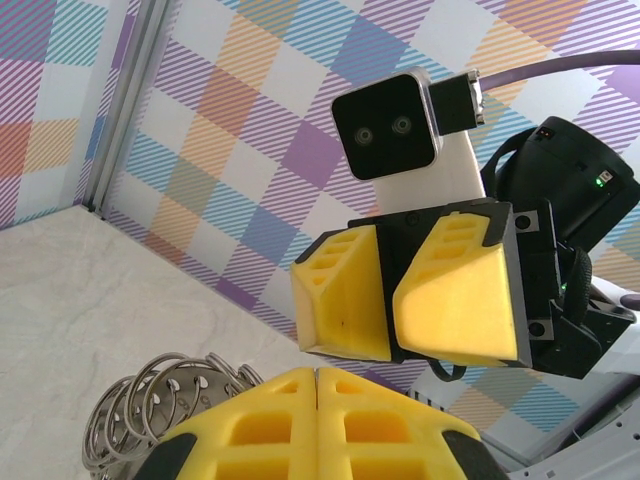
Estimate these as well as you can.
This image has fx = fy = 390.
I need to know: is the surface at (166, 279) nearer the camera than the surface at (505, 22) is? no
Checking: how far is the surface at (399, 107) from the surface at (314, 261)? 0.079 m
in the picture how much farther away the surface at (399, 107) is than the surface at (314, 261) 0.023 m
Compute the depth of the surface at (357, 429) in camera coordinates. 0.072 m
